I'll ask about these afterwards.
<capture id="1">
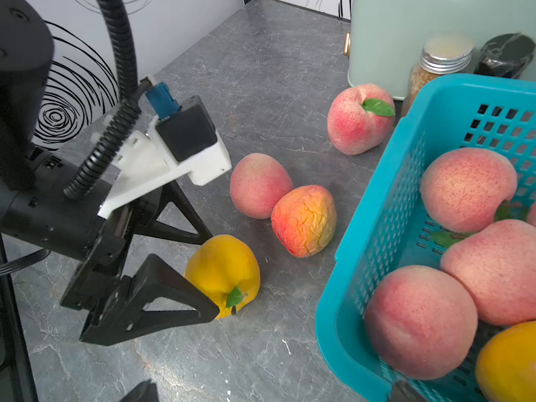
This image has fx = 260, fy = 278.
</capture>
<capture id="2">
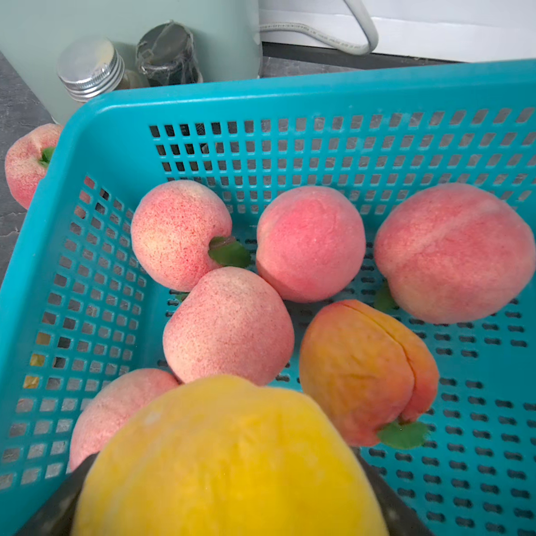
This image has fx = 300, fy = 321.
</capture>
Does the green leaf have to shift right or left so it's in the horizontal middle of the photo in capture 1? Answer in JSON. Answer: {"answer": "left"}
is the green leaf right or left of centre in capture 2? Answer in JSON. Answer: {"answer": "right"}
